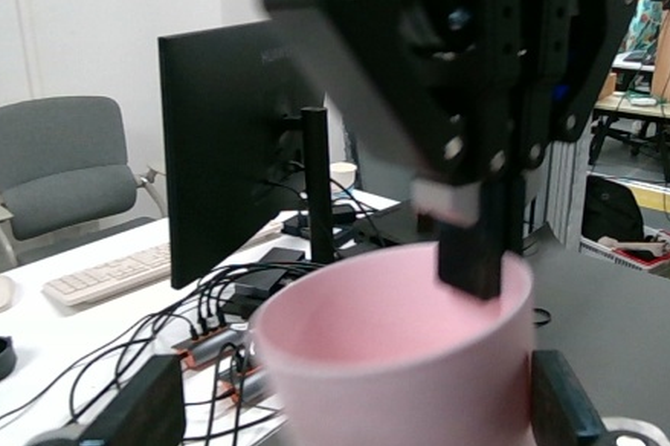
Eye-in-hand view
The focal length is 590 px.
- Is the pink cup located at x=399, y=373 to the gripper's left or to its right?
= right
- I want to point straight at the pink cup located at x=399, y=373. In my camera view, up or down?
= up
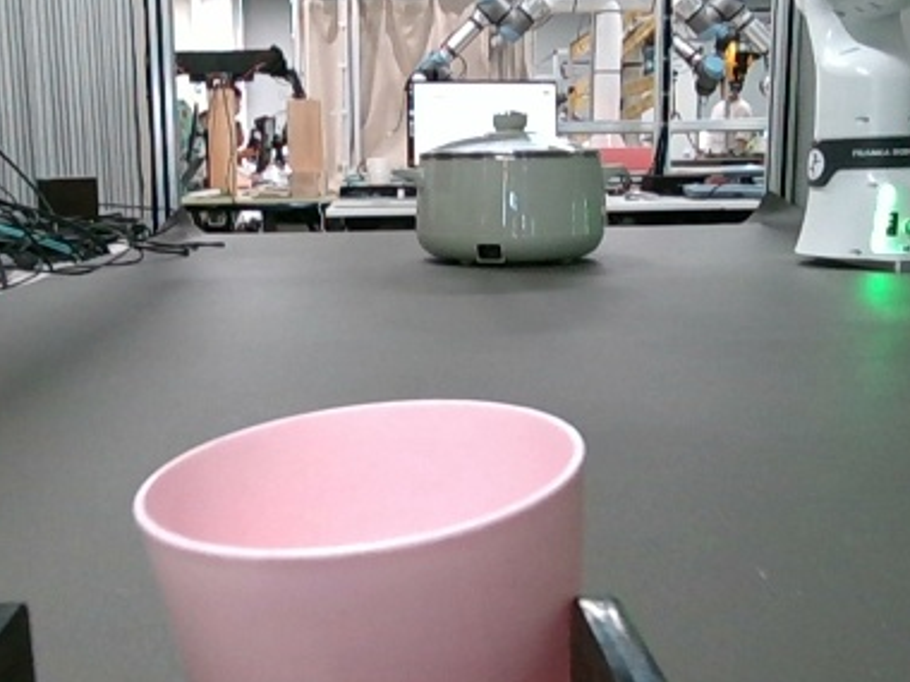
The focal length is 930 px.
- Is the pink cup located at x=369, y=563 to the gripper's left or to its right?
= right
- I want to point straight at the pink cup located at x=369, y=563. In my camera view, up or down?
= up
